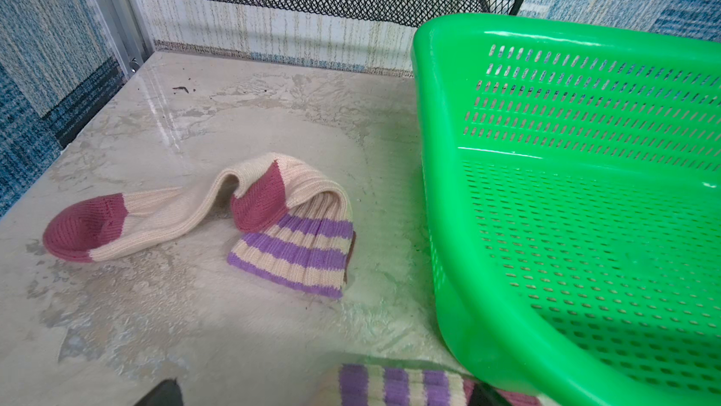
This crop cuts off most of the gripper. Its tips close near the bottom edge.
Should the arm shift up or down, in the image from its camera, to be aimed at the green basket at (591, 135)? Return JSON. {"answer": "up"}
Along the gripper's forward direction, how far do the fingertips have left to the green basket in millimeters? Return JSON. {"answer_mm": 201}
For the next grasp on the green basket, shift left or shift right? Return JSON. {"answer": "right"}
